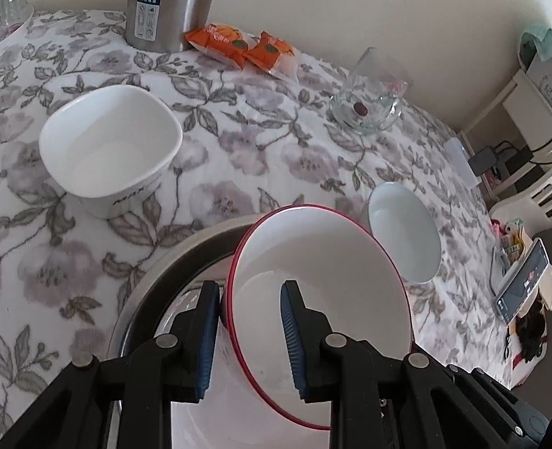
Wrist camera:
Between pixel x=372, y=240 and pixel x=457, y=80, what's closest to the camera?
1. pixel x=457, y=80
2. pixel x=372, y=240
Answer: 2
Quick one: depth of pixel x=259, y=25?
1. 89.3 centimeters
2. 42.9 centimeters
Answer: 2
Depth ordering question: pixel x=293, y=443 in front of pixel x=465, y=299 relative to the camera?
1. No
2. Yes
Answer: 2
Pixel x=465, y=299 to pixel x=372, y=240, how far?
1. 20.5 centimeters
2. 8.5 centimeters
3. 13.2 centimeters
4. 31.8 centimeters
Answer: 4
